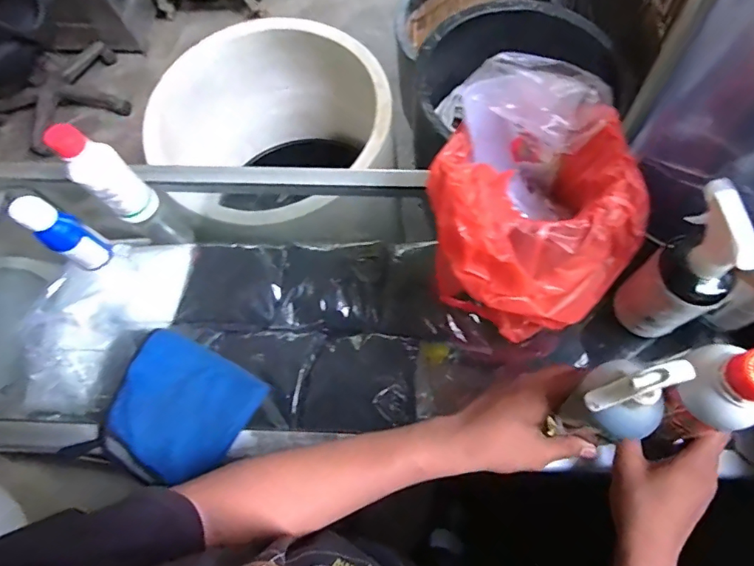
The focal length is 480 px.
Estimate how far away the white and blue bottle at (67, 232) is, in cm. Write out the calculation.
Edges: (13, 199), (106, 264)
True size ≈ 13.1 cm
Size in the image = √((106 − 13)² + (264 − 199)²) = 113 px
Distance = focal length × true size / size in the image = 480 × 13.1 / 113 = 55.6 cm
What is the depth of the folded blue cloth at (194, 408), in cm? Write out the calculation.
Edges: (216, 353), (134, 475)
True size ≈ 16.1 cm
Size in the image = √((216 − 134)² + (475 − 353)²) = 147 px
Distance = focal length × true size / size in the image = 480 × 16.1 / 147 = 52.6 cm
